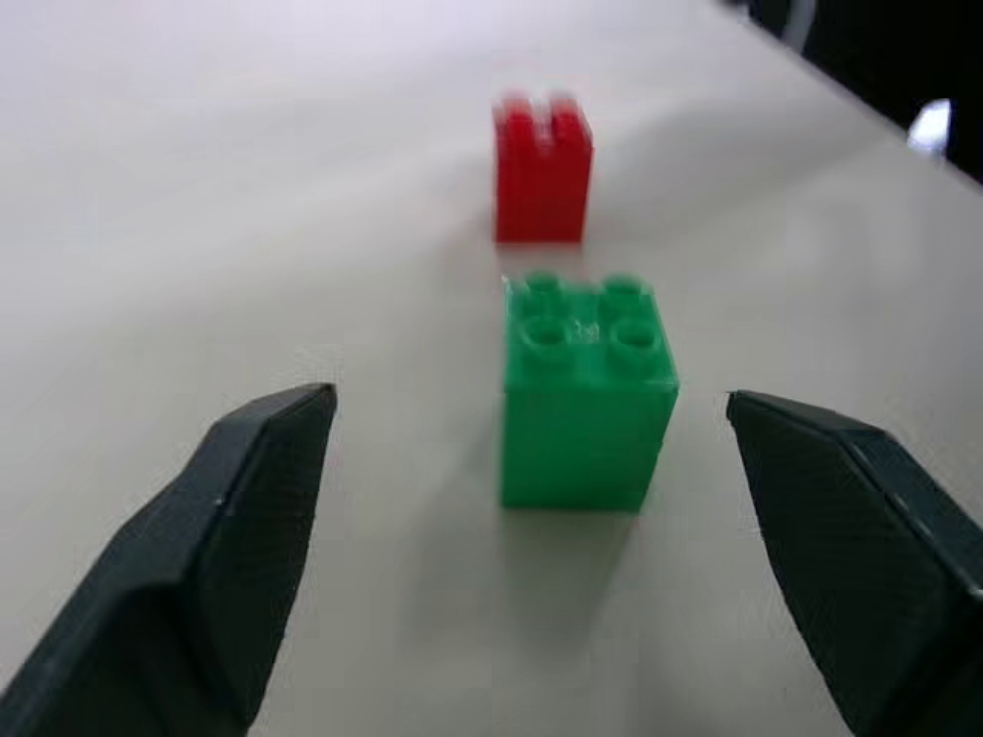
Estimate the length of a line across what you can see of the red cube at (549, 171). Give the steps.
Physical size ~ 3.1 cm
Edge pixels: (496, 171), (590, 171)
Size in the image = 590 - 496 = 94 px
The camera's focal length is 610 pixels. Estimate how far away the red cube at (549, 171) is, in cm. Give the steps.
Distance = focal length * physical size / size in the image = 610 * 3.1 / 94 = 20.1 cm
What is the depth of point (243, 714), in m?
0.068
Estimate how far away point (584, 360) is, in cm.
11.3
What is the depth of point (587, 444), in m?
0.118
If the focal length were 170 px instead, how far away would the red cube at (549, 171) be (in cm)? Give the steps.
Distance = focal length * physical size / size in the image = 170 * 3.1 / 94 = 5.6 cm
